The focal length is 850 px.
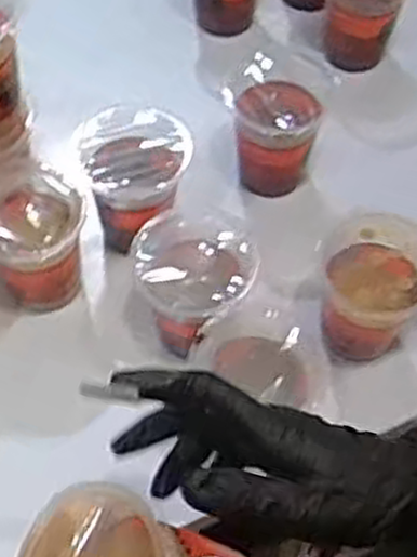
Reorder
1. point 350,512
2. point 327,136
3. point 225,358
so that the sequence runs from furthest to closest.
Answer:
1. point 327,136
2. point 225,358
3. point 350,512

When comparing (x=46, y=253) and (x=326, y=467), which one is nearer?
(x=326, y=467)

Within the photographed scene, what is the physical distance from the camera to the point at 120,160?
0.659 m

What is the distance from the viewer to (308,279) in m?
0.714

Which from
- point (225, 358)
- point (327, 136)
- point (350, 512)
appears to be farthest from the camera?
point (327, 136)

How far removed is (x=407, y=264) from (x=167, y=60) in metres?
0.344

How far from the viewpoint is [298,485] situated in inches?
15.65

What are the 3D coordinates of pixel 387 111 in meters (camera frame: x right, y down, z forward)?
(0.169, -0.155, 0.831)

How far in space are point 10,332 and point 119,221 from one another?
125 millimetres

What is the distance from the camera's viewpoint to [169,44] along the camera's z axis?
0.853 meters

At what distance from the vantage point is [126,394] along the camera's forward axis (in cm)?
42.3

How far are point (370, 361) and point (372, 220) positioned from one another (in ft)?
0.375

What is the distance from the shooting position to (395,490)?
41.0cm

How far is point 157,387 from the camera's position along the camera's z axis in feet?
1.379

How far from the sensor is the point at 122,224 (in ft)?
2.210

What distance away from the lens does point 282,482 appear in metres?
0.397

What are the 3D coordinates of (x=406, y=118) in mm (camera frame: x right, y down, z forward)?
(189, -150, 838)

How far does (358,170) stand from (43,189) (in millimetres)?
288

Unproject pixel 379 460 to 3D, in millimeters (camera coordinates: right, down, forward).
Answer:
(87, 92, 424)

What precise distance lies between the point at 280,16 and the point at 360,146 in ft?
0.594

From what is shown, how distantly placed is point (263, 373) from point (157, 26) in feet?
1.332

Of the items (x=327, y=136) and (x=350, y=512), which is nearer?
(x=350, y=512)
